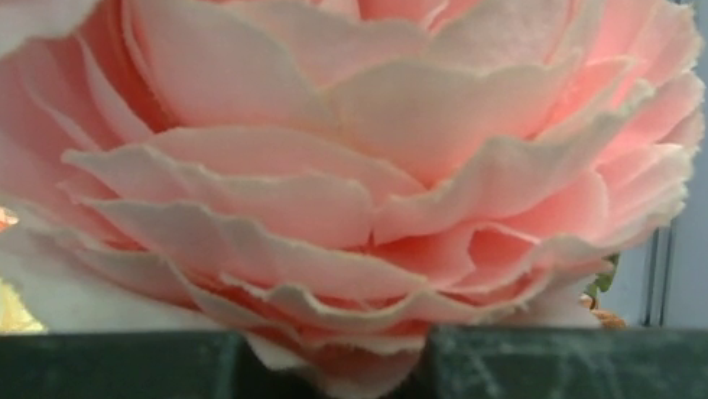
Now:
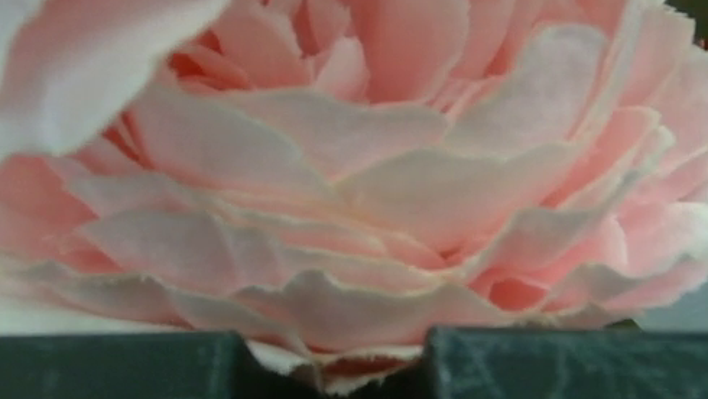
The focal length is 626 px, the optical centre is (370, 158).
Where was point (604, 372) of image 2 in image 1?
on the gripper
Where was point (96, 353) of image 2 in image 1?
on the gripper
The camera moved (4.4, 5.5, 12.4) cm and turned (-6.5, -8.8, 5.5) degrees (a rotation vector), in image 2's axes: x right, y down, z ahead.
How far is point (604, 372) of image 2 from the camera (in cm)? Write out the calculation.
In image 1: it moves with the camera, so can't triangulate
Depth by eye ≈ 3.3 cm
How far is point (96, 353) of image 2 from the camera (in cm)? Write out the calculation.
In image 1: it moves with the camera, so can't triangulate
Depth by eye ≈ 3.3 cm
